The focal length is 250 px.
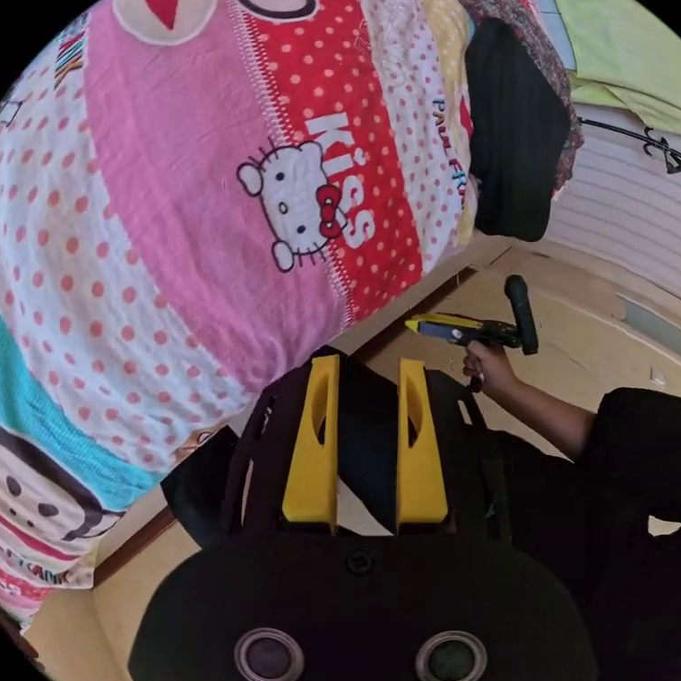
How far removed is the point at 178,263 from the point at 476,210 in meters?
0.33

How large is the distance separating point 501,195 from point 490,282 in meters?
1.35

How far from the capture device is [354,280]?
0.660 ft

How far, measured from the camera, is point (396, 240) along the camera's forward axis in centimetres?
21.5

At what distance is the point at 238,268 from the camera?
0.471 feet

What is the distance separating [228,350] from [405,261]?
0.17 metres

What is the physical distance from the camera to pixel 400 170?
190 millimetres

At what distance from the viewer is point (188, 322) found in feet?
0.44

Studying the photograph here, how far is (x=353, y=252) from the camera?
0.19 metres

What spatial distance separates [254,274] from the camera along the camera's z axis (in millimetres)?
151

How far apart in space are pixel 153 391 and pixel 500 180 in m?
0.41

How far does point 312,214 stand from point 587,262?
245.8 centimetres

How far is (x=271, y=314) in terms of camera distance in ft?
0.55

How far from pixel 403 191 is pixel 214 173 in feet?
0.51

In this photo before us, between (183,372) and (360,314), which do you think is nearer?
(183,372)

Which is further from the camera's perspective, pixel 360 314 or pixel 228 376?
pixel 360 314

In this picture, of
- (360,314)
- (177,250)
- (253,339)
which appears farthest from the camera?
(360,314)

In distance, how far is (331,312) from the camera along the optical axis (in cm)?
20.1

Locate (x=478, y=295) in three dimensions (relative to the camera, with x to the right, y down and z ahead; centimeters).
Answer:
(79.0, -27.6, 130.8)

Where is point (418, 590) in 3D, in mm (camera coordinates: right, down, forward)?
(14, 52, 34)

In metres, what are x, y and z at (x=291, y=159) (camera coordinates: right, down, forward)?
(-0.034, -0.115, 0.137)

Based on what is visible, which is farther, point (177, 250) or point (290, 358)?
point (290, 358)

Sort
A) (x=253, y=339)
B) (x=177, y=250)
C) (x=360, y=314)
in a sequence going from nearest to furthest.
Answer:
(x=177, y=250)
(x=253, y=339)
(x=360, y=314)
